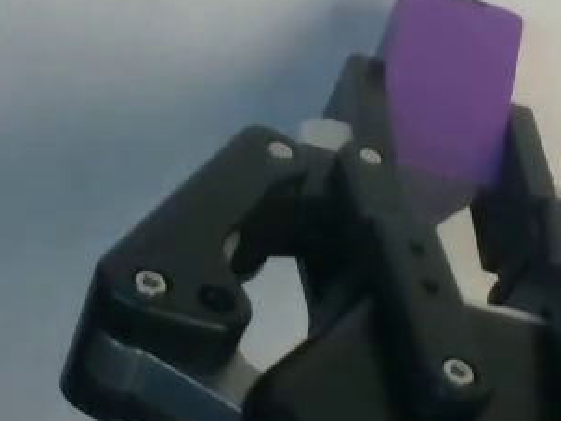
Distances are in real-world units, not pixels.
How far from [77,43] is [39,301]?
78 mm

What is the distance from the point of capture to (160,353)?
0.152m

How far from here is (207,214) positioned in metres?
0.171

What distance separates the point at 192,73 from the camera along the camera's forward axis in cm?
28.7

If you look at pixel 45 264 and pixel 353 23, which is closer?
pixel 353 23

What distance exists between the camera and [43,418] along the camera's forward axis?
34.0 cm

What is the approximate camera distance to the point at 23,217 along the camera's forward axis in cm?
30.6

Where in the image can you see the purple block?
[448, 80]

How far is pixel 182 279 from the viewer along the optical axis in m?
0.156

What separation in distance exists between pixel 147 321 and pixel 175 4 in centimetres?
14.5

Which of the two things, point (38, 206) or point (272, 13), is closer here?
point (272, 13)

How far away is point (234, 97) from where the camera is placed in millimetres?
290

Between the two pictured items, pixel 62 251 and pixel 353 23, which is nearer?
pixel 353 23

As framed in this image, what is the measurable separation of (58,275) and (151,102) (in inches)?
2.34

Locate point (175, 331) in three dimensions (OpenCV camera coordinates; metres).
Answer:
(-0.014, 0.016, 0.150)

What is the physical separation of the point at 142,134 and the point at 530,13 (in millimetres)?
101

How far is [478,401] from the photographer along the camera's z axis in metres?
0.139

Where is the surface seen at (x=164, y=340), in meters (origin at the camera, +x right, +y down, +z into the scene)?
(-0.016, 0.017, 0.151)
